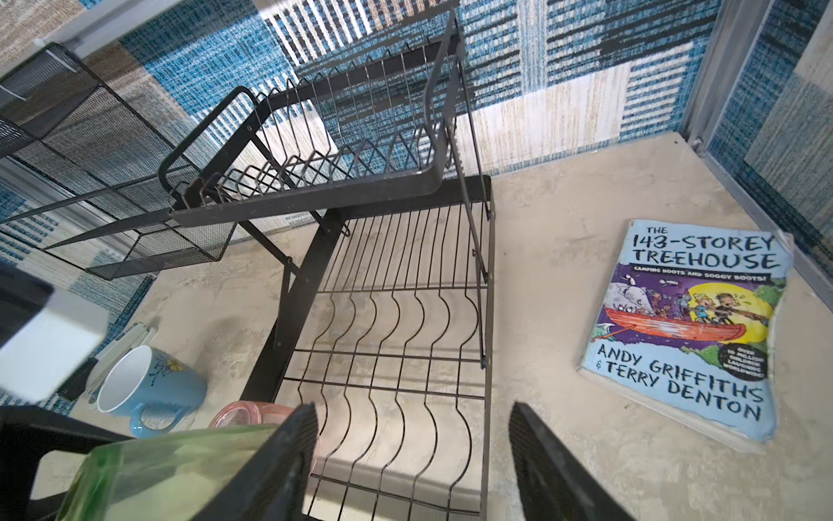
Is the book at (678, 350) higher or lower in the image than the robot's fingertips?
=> higher
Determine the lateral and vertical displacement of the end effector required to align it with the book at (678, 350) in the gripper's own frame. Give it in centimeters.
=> right: 24.7; down: 10.6
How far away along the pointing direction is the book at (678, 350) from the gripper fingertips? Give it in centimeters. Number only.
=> 14.8
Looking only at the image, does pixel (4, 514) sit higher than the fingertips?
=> no
